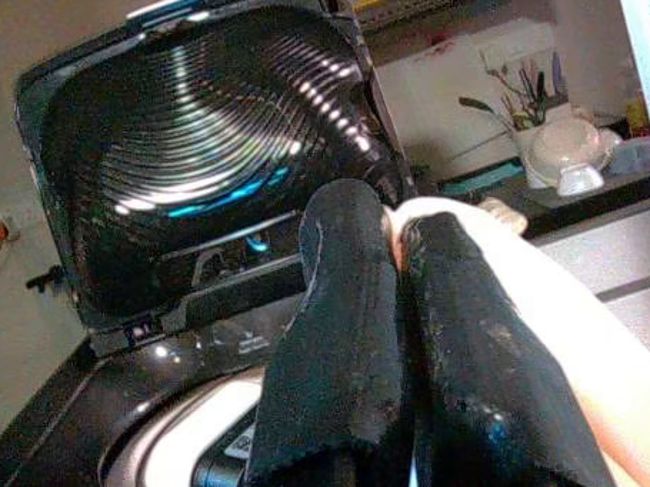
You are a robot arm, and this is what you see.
Work out how far pixel 476,259 is from the camera's viewpoint. No need to be exact. Don't use digits. eight centimetres
Compare pixel 219,369 with pixel 150,149: which one is closer to the camera? pixel 150,149
Farther one, pixel 292,59 or pixel 110,349? pixel 110,349
Quick one: depth of pixel 403,157? No need to be exact. Don't use digits. seventy-four centimetres
